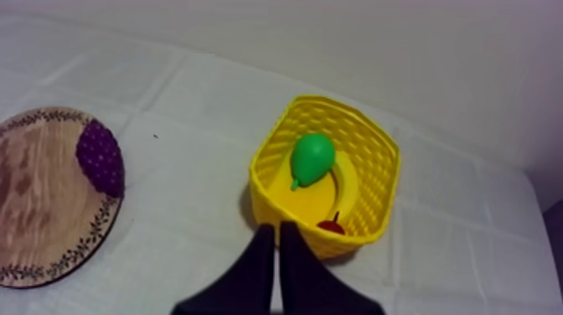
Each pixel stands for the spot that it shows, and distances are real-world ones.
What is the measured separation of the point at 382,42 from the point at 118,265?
56.4 centimetres

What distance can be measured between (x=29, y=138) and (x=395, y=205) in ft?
1.996

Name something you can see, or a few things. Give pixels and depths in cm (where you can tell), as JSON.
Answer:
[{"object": "banana", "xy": [343, 183], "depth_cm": 48.1}, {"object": "basket", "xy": [276, 167]}, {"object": "green pear", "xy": [310, 160], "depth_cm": 46.7}, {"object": "board", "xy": [37, 205], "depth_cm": 34.5}, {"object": "small red fruit", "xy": [333, 225]}, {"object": "grapes", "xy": [100, 156], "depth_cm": 36.4}]

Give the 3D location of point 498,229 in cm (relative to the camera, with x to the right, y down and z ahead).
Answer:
(42.2, 14.3, 55.2)

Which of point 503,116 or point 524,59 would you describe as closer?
point 524,59

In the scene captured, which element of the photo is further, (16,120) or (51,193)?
(16,120)

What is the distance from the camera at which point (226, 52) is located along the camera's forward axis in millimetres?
626

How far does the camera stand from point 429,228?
1.660 feet

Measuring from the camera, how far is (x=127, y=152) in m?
0.441

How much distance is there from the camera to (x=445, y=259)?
0.475 meters

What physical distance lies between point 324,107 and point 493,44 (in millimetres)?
383

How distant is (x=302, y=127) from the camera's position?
497mm

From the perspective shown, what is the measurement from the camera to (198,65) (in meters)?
0.596

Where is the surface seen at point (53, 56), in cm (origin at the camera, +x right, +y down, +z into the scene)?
(-48.5, -20.9, 51.2)

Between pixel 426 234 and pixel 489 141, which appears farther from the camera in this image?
pixel 489 141

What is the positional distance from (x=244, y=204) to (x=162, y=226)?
0.382 ft

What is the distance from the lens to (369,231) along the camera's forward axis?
0.391 meters

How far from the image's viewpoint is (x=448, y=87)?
0.605 meters
